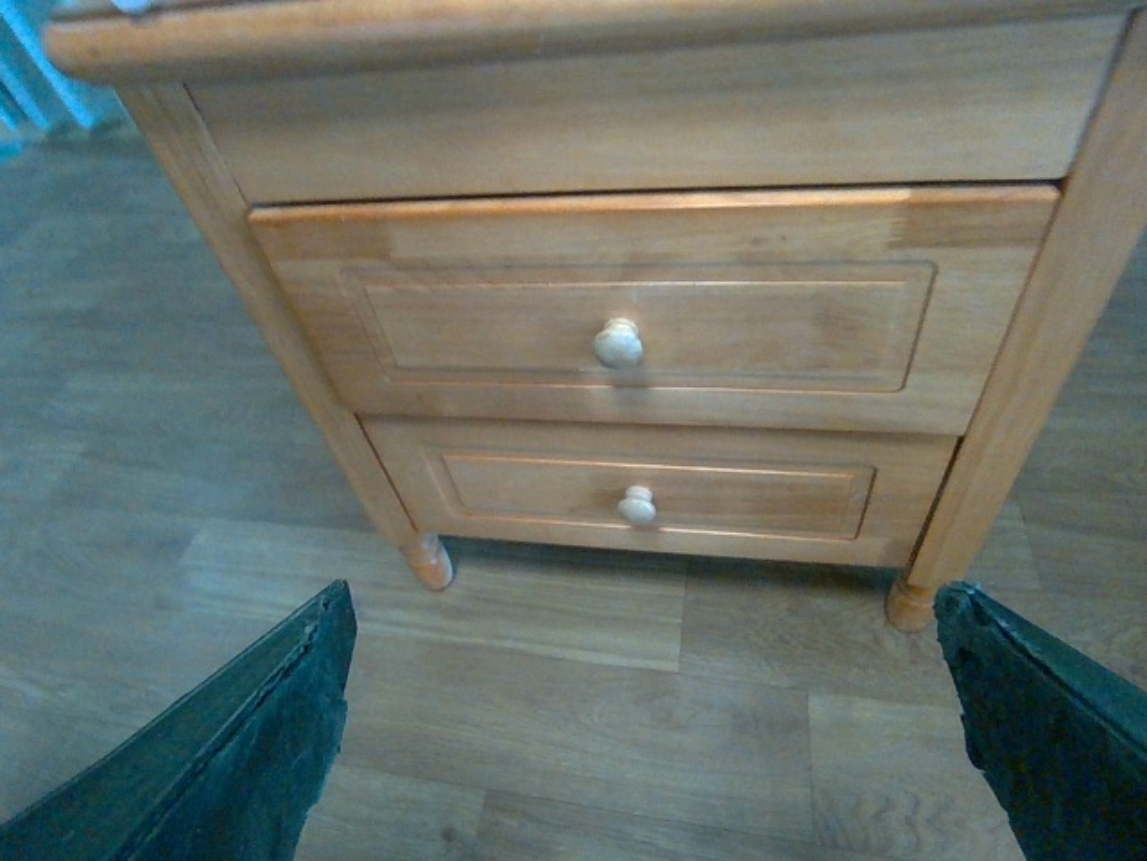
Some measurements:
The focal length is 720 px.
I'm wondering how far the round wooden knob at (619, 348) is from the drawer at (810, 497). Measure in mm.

Going straight from the drawer at (810, 497) to the round wooden knob at (619, 348) covers 188 millimeters.

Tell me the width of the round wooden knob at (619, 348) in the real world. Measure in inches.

The round wooden knob at (619, 348) is roughly 0.9 inches across.

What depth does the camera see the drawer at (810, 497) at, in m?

Relative to the camera, the drawer at (810, 497) sits at a depth of 0.465 meters.

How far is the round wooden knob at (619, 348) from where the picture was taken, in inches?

In camera coordinates, the round wooden knob at (619, 348) has a depth of 14.2 inches.

